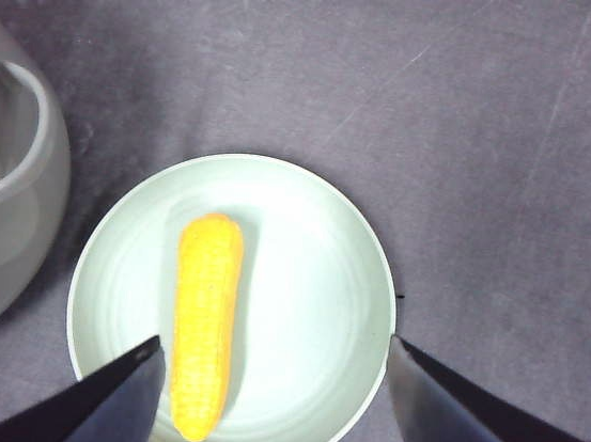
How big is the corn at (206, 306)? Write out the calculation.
True size ≈ 13.4 cm
Endpoints: (199, 441), (212, 213)
Apparent size = √((212 - 199)² + (441 - 213)²) = 228 px
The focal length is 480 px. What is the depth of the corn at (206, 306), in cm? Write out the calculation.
Distance = focal length × true size / apparent size = 480 × 13.4 / 228 = 28.2 cm
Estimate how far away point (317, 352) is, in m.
0.312
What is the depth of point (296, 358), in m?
0.311
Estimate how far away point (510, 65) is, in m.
0.362
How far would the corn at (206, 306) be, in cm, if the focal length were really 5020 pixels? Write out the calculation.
Distance = focal length × true size / apparent size = 5020 × 13.4 / 228 = 295.0 cm
